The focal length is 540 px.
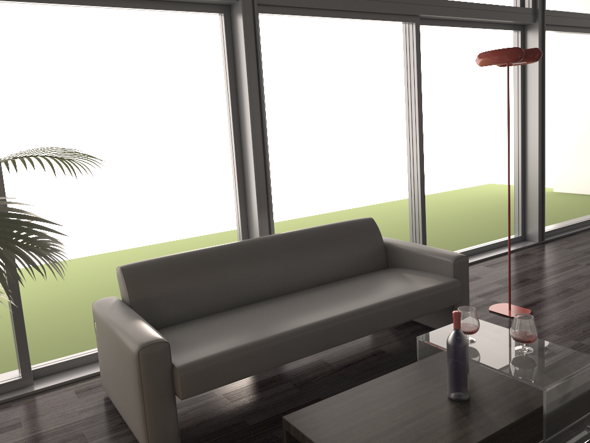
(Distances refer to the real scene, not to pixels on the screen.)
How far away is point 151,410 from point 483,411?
53.8 inches

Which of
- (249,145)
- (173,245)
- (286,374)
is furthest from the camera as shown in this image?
(173,245)

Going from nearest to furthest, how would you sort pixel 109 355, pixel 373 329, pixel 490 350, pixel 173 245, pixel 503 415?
pixel 503 415
pixel 490 350
pixel 109 355
pixel 373 329
pixel 173 245

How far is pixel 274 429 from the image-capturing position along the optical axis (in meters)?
2.58

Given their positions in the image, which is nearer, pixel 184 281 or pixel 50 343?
pixel 184 281

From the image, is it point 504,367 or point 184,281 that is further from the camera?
point 184,281

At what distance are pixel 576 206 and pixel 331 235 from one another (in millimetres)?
5385

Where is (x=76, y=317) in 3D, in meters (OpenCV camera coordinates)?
(-1.72, 0.76, 4.34)

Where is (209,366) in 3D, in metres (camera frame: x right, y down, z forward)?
(-0.37, 0.63, 2.41)

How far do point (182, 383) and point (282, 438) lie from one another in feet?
1.77

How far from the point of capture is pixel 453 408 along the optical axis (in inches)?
85.8

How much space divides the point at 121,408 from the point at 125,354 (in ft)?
1.34

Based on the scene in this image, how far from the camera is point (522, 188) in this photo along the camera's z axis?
5.62 m

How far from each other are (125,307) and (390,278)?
159 cm

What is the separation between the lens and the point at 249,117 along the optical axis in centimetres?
365

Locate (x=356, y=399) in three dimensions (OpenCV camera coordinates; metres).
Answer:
(0.26, 0.75, 2.31)

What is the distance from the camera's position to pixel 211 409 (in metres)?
2.80

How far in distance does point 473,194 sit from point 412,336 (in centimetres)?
618

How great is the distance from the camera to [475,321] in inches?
98.6

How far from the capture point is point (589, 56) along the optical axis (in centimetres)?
803

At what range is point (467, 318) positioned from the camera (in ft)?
8.20

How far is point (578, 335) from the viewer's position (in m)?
3.37

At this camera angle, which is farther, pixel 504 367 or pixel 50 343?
pixel 50 343
